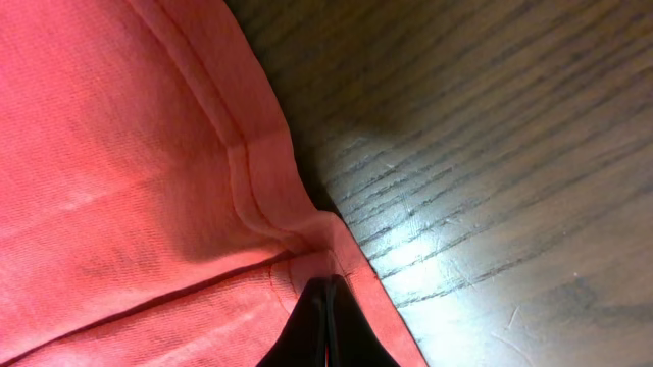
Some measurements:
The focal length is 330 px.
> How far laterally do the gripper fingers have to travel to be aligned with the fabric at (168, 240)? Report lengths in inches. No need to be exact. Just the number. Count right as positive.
-2
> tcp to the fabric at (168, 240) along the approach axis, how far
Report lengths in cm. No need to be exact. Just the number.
1
